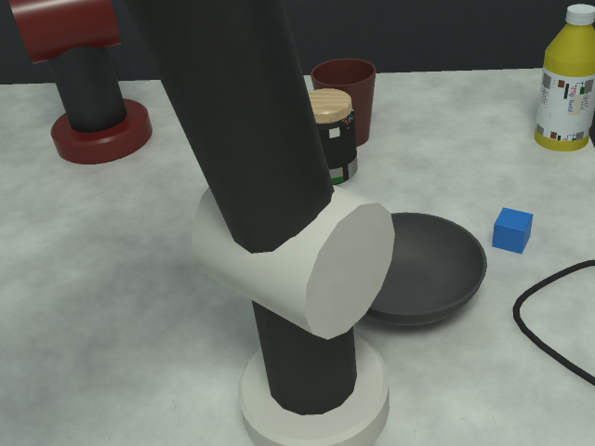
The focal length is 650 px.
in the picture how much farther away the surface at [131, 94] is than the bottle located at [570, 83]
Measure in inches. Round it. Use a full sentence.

With the bottle located at [570, 83] set to zero depth, the surface at [131, 94] sits at 12 in.

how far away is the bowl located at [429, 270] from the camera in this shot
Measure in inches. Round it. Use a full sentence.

The depth of the bowl located at [429, 270] is 25 in.

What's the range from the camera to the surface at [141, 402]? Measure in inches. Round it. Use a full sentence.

The camera depth at the surface at [141, 402] is 21 in.

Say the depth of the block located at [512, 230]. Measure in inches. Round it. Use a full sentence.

The distance from the camera to the block located at [512, 230] is 25 in.

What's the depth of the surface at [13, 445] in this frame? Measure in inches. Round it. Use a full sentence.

In this image, the depth of the surface at [13, 445] is roughly 21 in.

